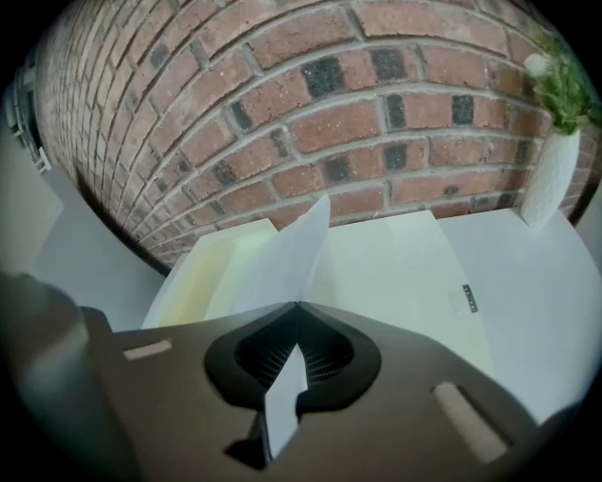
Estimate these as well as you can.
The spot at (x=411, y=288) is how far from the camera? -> 0.156 metres.
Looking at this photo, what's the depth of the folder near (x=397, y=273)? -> 0.176 metres.
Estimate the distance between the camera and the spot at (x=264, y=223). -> 0.283 metres.
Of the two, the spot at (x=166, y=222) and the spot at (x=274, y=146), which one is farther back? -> The spot at (x=166, y=222).
